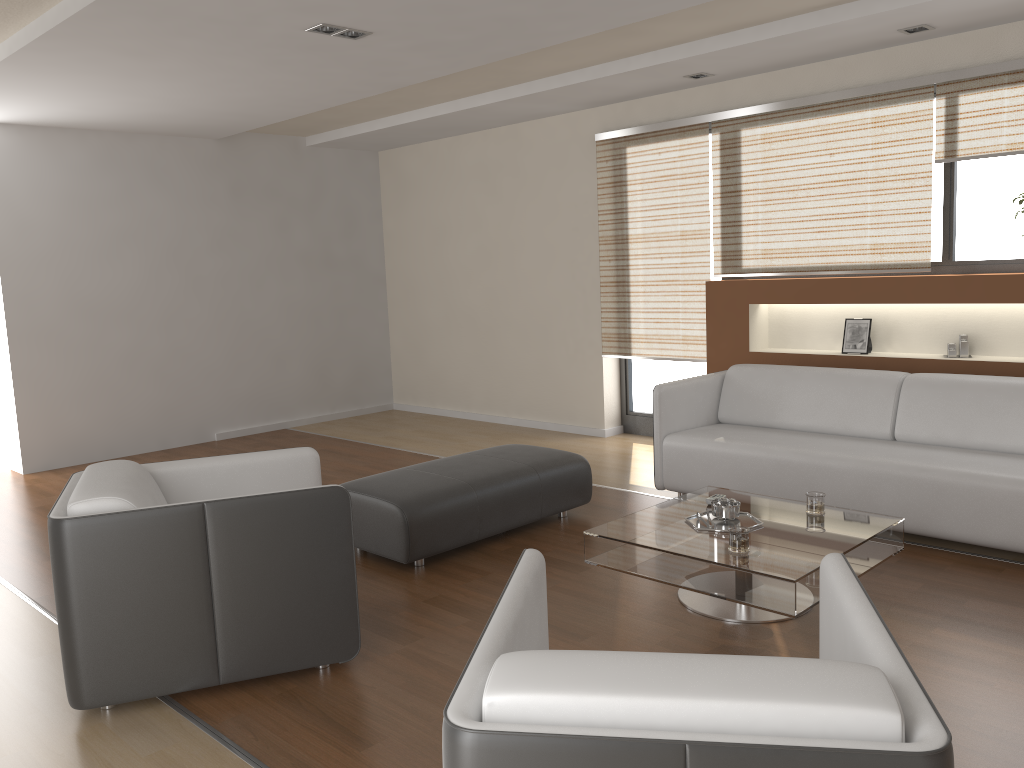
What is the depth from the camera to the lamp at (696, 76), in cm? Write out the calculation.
Edge pixels: (686, 77), (710, 73)
True span parallel to the image plane ≈ 16.2 cm
Span in pixels = √((710 − 686)² + (77 − 73)²) = 24 px
Focal length ≈ 890 px
Depth = focal length × true span / span in pixels = 890 × 16.2 / 24 = 600.8 cm
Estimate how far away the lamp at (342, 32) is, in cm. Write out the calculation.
Edge pixels: (310, 26), (366, 37)
True span parallel to the image plane ≈ 27.0 cm
Span in pixels = √((366 − 310)² + (37 − 26)²) = 57 px
Depth = focal length × true span / span in pixels = 890 × 27.0 / 57 = 421.6 cm
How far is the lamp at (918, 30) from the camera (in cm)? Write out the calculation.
Edge pixels: (900, 32), (932, 26)
True span parallel to the image plane ≈ 16.8 cm
Span in pixels = √((932 − 900)² + (32 − 26)²) = 33 px
Depth = focal length × true span / span in pixels = 890 × 16.8 / 33 = 453.1 cm
